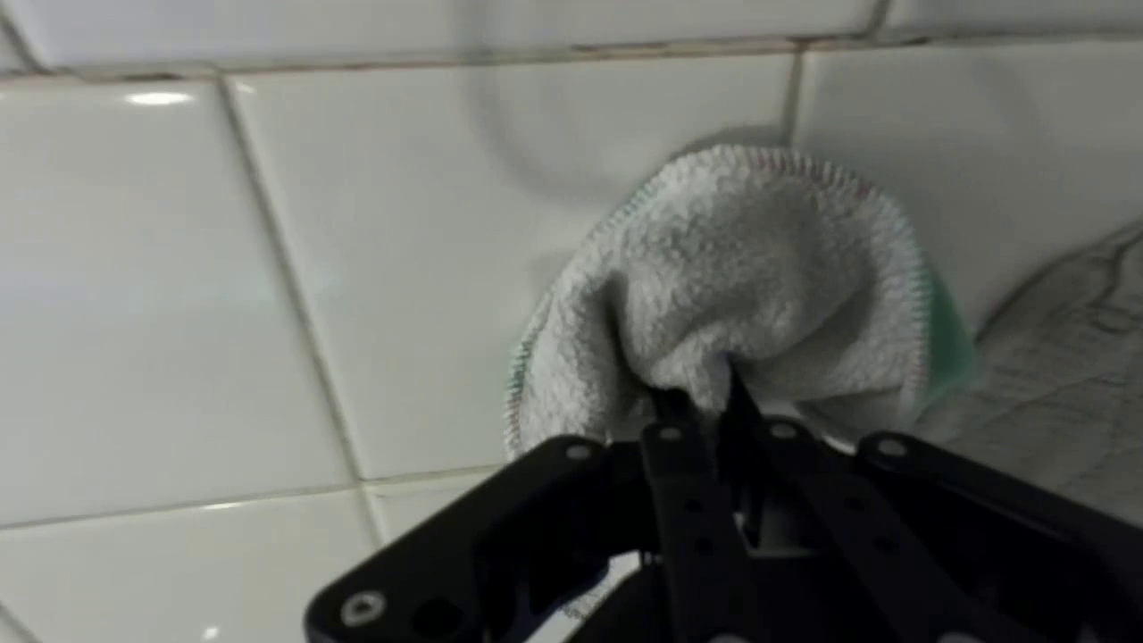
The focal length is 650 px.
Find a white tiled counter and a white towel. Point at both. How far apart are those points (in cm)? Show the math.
White tiled counter: at (401, 295), depth ≈ 14.8 cm
White towel: at (741, 258), depth ≈ 14.4 cm
Gap across the image ≈ 7.6 cm
Depth gap = 14.8 - 14.4 = 0.4 cm
Distance = √(gap across the image² + depth gap²) = √(7.6² + 0.4²) = 7.6 cm
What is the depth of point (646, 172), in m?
0.140
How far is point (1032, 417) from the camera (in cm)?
19.1
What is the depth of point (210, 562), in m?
0.194
